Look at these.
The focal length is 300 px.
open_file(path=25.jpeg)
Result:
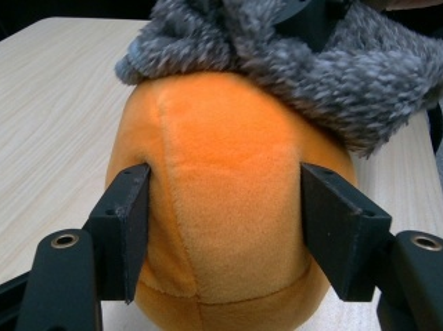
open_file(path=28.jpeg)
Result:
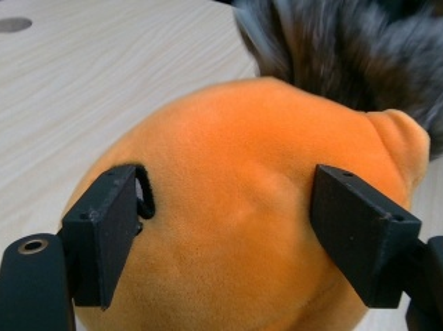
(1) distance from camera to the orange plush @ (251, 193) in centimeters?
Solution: 9.5
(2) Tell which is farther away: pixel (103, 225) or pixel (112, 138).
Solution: pixel (112, 138)
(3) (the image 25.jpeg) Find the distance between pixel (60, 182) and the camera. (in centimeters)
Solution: 24.0
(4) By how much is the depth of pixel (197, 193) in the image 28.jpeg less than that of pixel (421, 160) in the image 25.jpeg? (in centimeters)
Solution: 15.2
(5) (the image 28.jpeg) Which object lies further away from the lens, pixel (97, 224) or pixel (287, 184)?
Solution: pixel (287, 184)
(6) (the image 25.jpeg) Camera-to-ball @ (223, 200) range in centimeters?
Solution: 8.2
